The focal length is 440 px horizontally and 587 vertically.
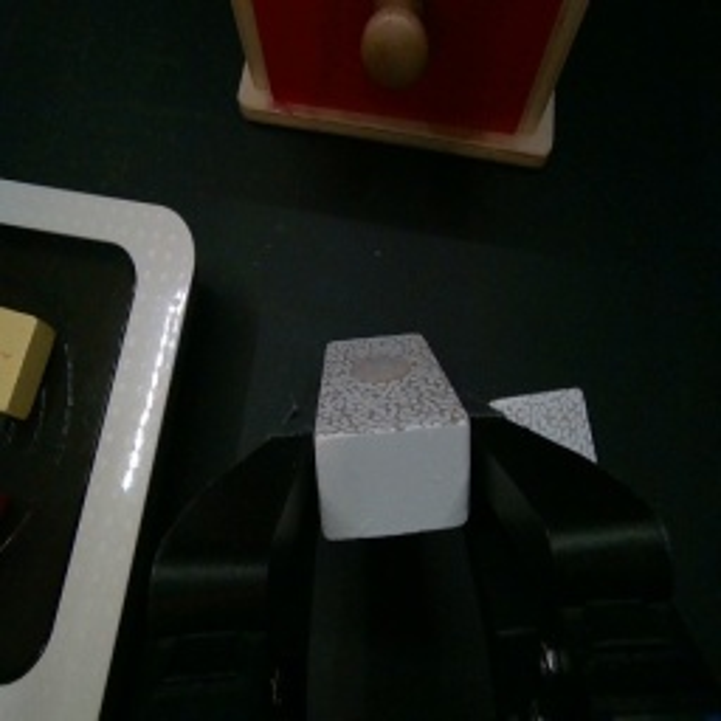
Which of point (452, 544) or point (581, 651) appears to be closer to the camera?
point (581, 651)

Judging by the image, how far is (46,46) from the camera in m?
0.238

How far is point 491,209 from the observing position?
8.13 inches

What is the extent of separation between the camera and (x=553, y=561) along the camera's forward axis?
72mm

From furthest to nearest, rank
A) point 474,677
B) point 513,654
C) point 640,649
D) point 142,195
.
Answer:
point 142,195, point 474,677, point 513,654, point 640,649

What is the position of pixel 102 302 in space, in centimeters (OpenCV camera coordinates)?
(-9.9, -1.7, 16.9)

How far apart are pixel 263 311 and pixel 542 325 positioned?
0.123 metres

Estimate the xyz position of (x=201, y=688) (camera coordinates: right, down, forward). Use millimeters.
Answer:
(-24, 37, 66)

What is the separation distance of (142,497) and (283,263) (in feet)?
0.313

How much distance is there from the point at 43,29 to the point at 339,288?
20.5cm

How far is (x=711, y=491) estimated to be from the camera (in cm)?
17.4

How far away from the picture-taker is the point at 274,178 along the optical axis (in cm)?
21.3

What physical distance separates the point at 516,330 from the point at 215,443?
0.134 m

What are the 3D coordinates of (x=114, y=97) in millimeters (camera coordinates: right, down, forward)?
(-128, -103, 228)

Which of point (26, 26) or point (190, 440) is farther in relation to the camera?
point (26, 26)

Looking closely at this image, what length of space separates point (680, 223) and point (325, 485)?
20.0 cm

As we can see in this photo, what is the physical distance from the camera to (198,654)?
6.9 centimetres

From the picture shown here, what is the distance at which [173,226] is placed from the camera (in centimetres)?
16.9

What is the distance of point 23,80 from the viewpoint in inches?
9.18

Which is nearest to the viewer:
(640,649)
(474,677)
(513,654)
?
(640,649)

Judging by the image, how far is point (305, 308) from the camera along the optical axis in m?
0.196

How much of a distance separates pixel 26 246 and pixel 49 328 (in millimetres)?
38

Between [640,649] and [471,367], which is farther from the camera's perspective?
[471,367]
